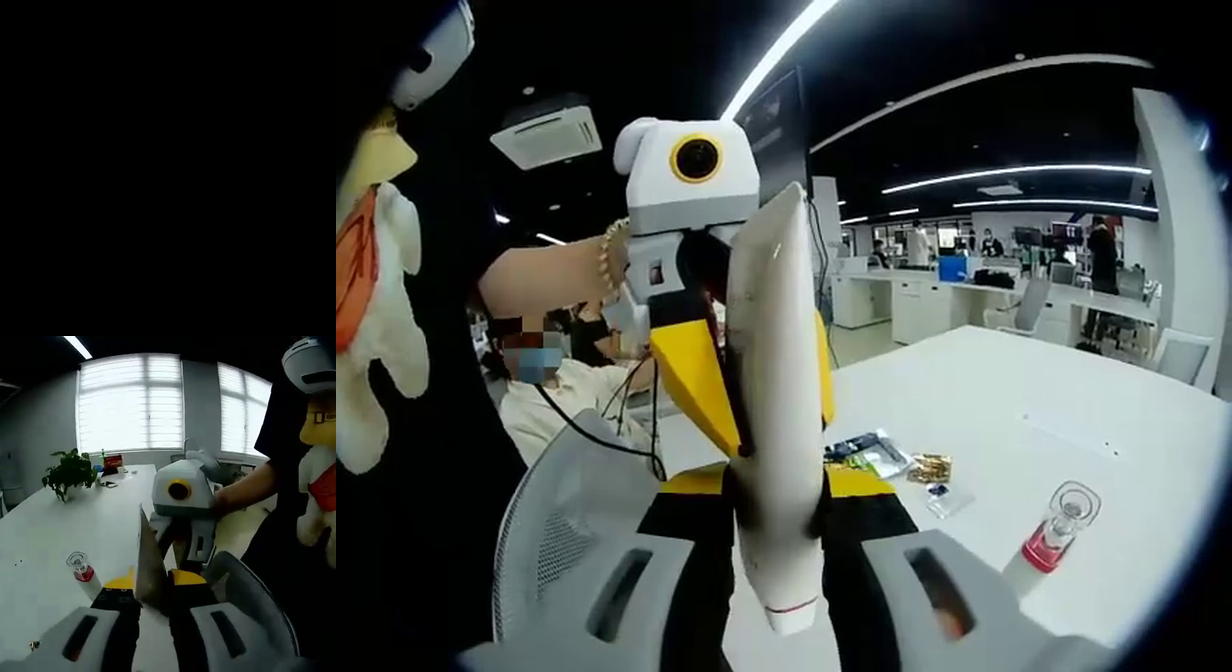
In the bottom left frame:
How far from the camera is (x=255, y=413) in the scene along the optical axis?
7.240 feet

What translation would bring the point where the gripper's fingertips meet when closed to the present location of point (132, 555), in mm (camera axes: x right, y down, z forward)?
(-100, 125, 341)

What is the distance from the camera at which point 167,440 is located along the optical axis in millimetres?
2313

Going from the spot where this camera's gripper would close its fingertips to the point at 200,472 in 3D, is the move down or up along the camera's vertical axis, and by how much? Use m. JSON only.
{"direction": "up", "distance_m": 0.084}

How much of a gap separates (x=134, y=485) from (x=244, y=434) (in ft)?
8.144

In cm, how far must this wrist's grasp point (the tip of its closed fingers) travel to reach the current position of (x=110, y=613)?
7.2

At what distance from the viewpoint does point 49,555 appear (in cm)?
40.0

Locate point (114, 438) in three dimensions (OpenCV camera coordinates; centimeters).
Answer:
(-85.7, -108.0, 214.6)

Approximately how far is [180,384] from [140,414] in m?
0.900

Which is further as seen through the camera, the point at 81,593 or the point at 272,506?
the point at 272,506

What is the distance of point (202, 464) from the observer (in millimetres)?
169

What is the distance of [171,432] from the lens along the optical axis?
2263 millimetres

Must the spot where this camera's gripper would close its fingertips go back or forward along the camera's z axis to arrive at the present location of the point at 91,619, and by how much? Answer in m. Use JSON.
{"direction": "back", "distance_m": 0.078}

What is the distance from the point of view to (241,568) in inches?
9.32

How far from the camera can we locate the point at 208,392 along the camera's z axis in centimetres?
195.2

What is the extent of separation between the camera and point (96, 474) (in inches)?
39.26

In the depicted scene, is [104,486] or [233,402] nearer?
[104,486]

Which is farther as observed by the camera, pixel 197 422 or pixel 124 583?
pixel 197 422

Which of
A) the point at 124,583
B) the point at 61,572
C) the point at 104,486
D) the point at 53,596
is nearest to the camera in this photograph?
the point at 124,583

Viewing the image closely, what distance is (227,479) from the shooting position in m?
2.349

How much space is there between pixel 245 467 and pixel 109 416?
240.4 cm

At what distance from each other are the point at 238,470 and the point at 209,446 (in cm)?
65.1

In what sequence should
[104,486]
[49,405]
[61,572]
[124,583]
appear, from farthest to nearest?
1. [49,405]
2. [104,486]
3. [61,572]
4. [124,583]

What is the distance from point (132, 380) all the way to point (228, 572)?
107.42 inches

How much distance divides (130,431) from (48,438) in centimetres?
151.1

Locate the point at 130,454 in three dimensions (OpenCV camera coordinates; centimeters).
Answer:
(-61.0, -80.8, 226.4)

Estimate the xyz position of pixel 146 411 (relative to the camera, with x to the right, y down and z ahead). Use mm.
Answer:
(-310, -1504, 2044)
